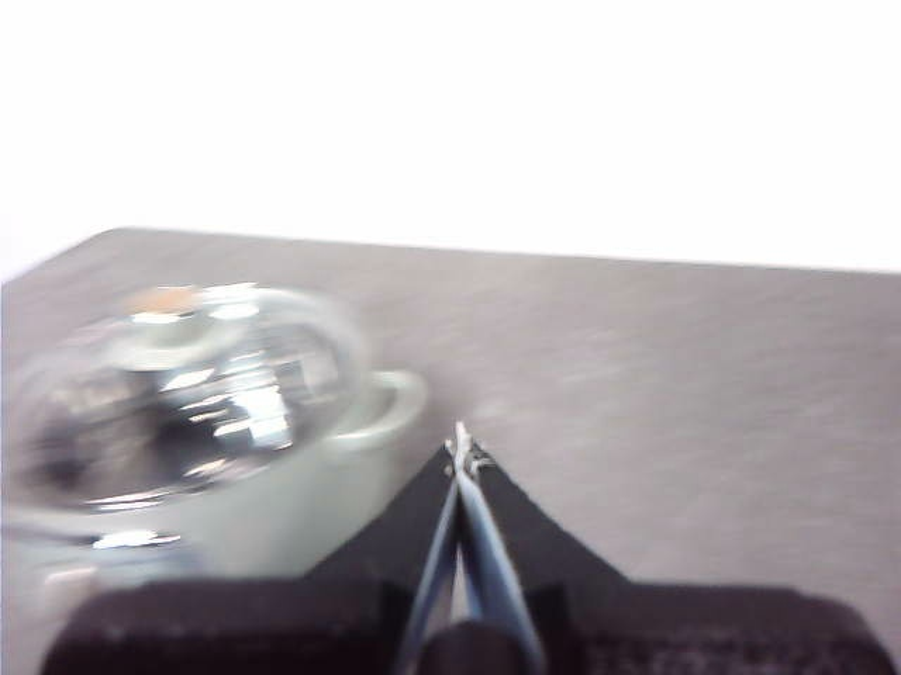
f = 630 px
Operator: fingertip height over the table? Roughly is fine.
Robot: 28 cm
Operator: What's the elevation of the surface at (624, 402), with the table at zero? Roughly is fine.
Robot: 0 cm
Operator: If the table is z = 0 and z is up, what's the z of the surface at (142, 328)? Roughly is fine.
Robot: 17 cm
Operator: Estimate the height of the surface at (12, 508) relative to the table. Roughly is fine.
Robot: 13 cm
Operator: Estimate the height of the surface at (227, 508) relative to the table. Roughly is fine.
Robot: 12 cm
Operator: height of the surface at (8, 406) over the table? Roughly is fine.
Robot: 13 cm
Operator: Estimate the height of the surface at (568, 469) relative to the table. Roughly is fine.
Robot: 0 cm
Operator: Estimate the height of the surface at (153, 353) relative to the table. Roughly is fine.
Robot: 16 cm
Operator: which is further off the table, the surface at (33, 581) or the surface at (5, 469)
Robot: the surface at (5, 469)
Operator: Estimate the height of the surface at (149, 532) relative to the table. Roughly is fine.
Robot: 12 cm
